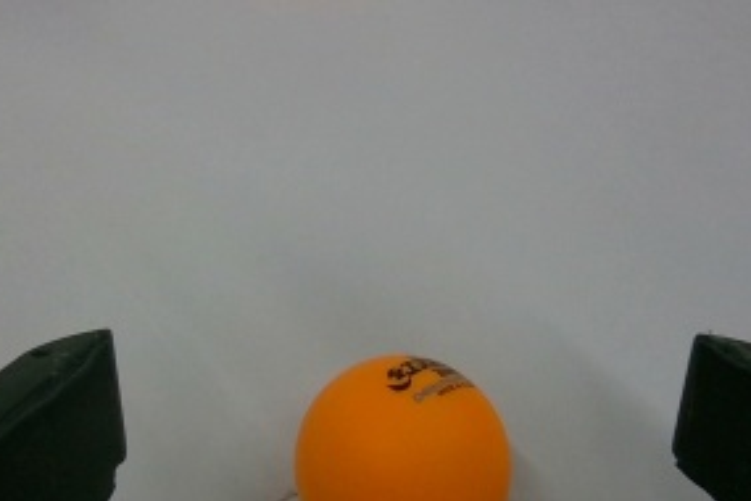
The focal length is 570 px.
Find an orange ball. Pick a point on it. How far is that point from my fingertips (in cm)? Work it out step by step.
Where the fingertips would meet: at (394, 349), depth ≈ 11.2 cm
Orange ball: at (401, 444), depth ≈ 8.8 cm
Ahead = object depth - fingertip depth = 8.8 - 11.2 = -2.4 cm
Right of the fingertips ≈ -0.1 cm
Down from the fingertips ≈ 1.3 cm
Distance = √(ahead² + right² + down²) = √((-2.4)² + (-0.1)² + 1.3²) = 2.7 cm
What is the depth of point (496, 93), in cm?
19.6
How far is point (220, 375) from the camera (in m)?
0.14
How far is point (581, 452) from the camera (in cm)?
12.9
